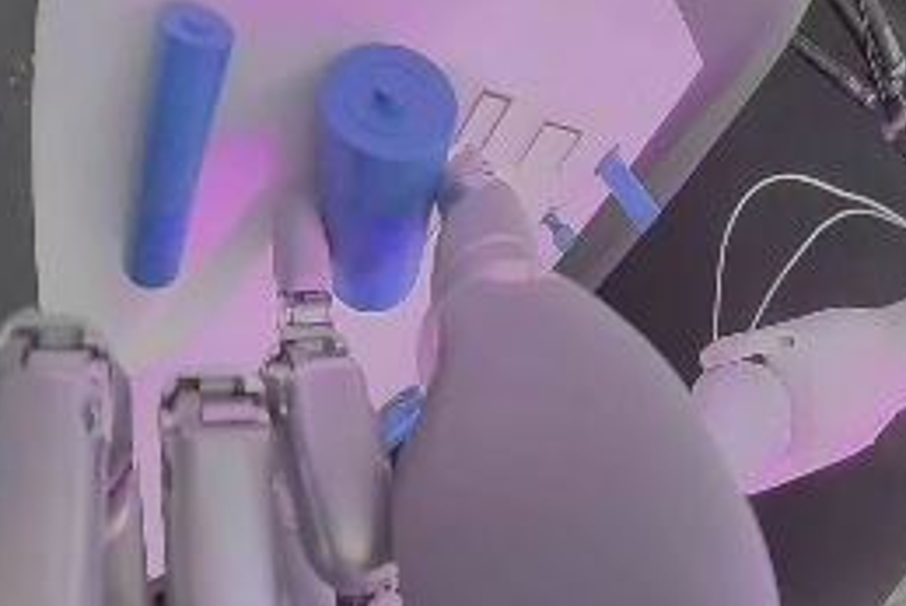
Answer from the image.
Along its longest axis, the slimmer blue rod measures 5 cm.
